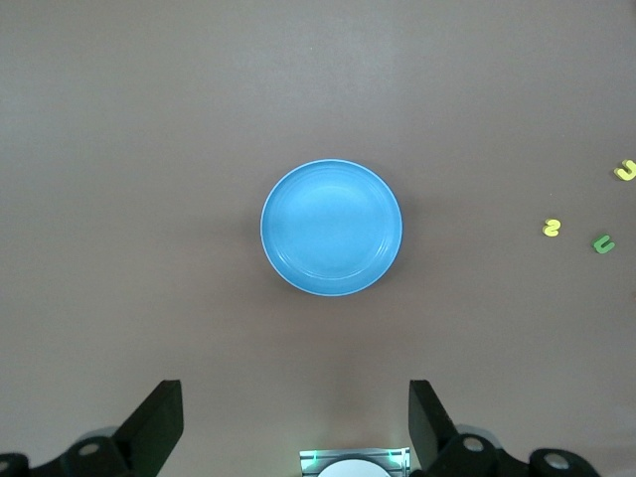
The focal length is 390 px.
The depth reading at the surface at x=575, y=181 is 533 millimeters.
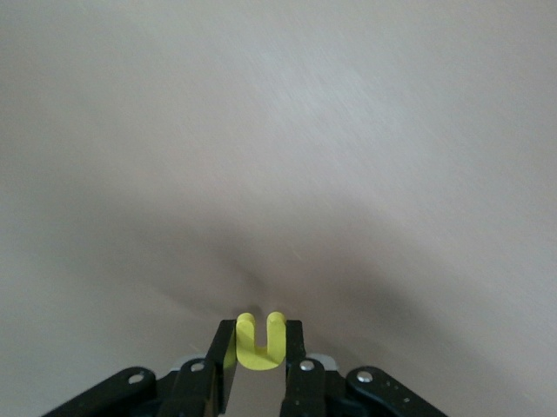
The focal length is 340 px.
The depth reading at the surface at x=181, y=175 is 183 millimeters.
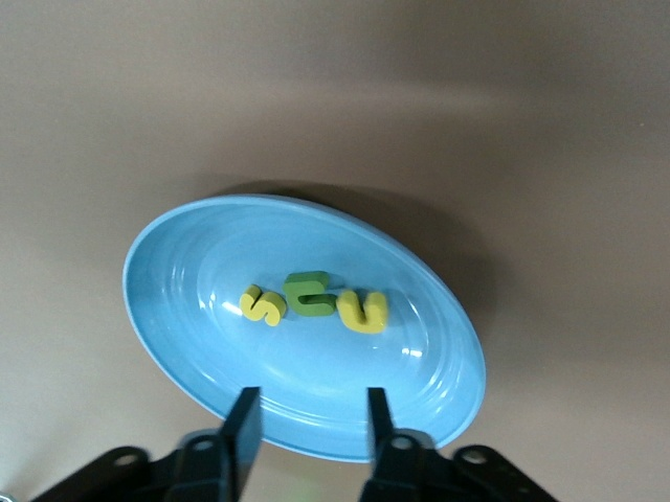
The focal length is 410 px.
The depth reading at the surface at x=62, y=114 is 190 millimeters.
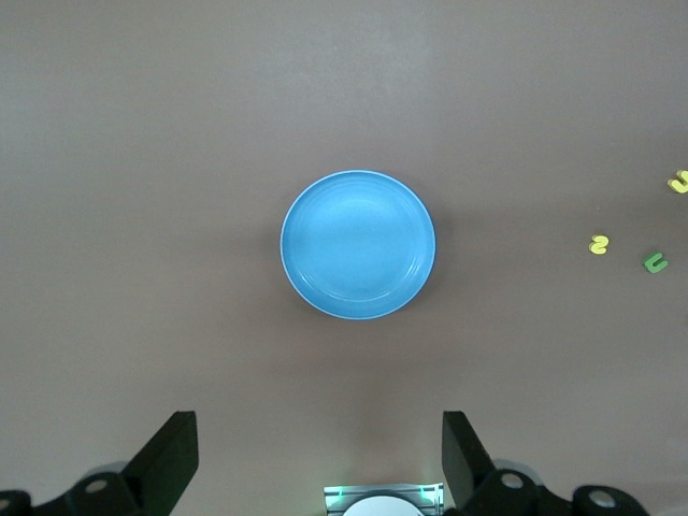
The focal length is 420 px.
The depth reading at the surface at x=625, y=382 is 603 millimeters.
